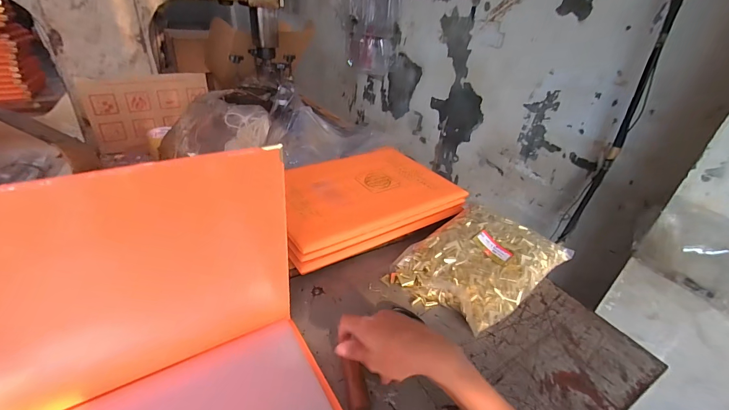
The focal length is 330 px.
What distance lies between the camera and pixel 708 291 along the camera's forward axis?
567 millimetres

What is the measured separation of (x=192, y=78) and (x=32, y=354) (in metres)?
0.649

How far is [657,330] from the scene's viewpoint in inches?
25.49

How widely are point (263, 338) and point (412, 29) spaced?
55.38 inches

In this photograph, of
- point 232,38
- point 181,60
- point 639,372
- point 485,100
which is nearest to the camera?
point 639,372

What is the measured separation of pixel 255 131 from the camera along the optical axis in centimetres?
77.6

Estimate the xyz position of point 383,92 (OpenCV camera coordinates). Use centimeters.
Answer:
(9.8, -57.4, 171.3)

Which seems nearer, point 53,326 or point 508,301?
point 53,326

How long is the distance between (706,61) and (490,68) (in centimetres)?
56.2

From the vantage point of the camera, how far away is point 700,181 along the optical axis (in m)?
0.555

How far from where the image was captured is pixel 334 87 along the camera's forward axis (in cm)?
233.9

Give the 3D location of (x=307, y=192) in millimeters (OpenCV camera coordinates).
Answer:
(-97, -21, 571)

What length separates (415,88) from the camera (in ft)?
4.884

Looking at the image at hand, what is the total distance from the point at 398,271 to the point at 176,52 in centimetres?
99.7

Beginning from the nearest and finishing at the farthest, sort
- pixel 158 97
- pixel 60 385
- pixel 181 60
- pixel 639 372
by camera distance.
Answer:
pixel 60 385, pixel 639 372, pixel 158 97, pixel 181 60

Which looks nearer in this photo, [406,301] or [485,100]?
[406,301]

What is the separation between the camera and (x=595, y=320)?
47.5cm

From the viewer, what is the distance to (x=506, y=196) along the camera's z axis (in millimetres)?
1165

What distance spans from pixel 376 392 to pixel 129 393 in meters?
0.247

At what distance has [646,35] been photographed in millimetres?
732

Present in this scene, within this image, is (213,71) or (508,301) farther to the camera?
(213,71)

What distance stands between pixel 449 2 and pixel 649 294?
110.6cm

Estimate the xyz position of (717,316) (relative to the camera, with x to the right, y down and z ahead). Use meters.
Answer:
(0.594, 0.188, 0.564)
